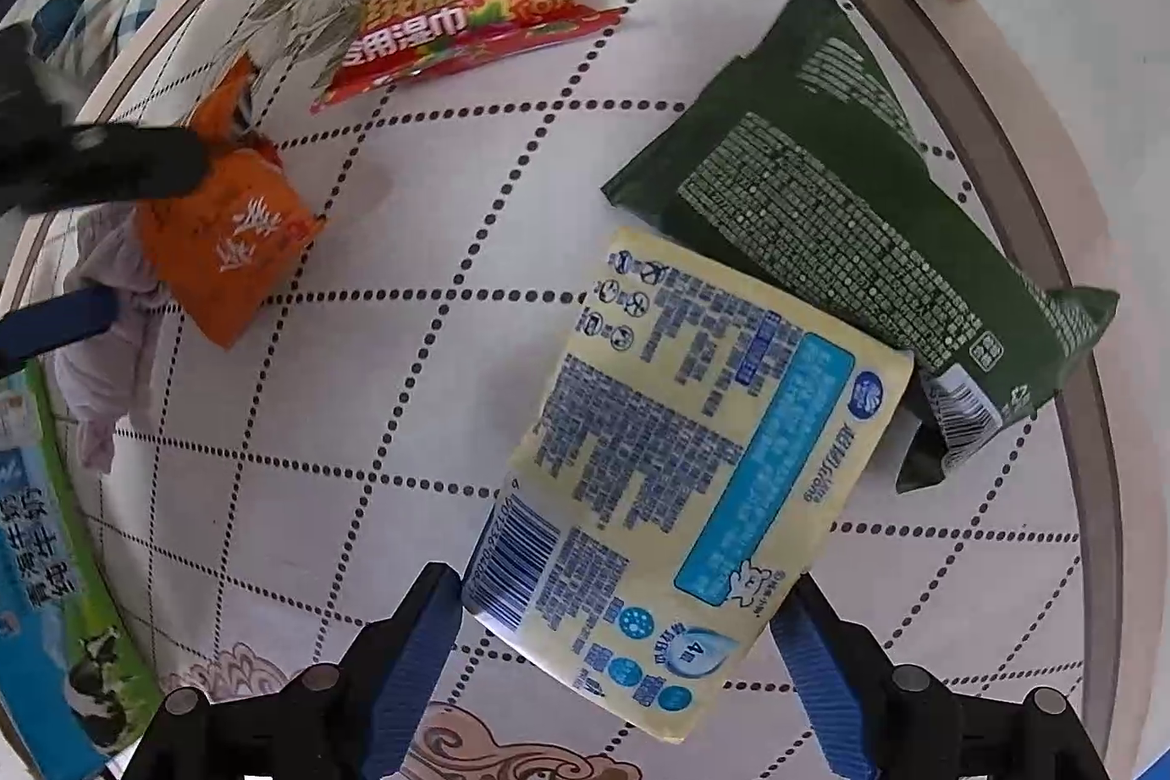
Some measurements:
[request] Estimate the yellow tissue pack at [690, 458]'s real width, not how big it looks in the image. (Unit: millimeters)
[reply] 58 mm.
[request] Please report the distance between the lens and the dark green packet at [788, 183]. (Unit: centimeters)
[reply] 11.2 cm.
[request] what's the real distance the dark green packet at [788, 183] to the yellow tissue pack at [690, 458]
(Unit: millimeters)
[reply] 75 mm.
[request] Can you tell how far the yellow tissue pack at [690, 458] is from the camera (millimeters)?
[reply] 92 mm.
